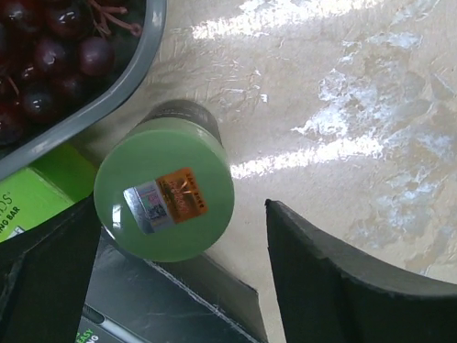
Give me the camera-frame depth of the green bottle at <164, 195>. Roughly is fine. 13 cm
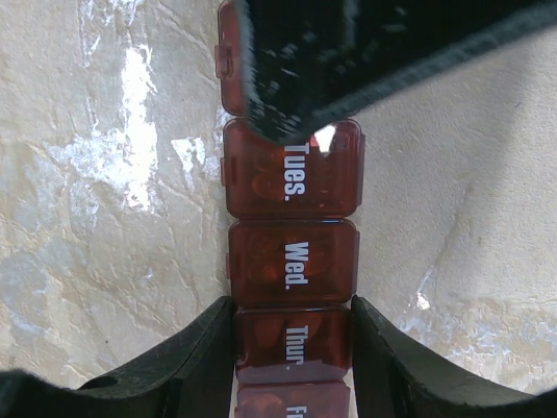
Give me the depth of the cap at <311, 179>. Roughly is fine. 12 cm
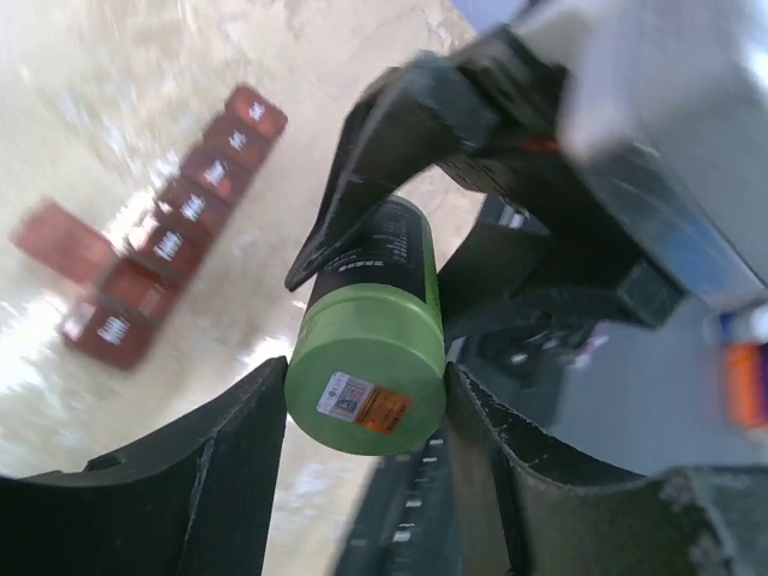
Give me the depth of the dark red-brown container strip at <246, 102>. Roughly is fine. 31 cm
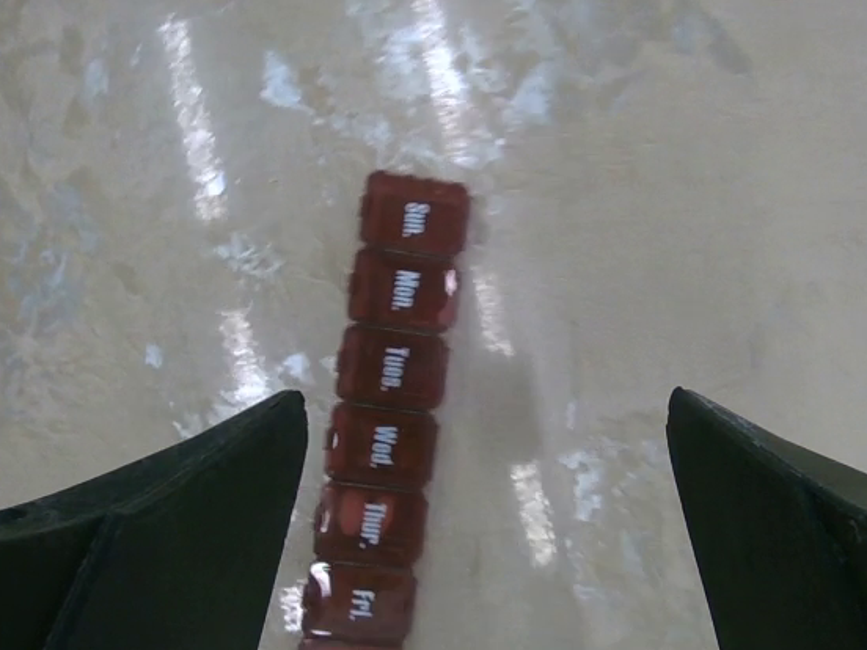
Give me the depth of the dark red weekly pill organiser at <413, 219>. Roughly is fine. 23 cm
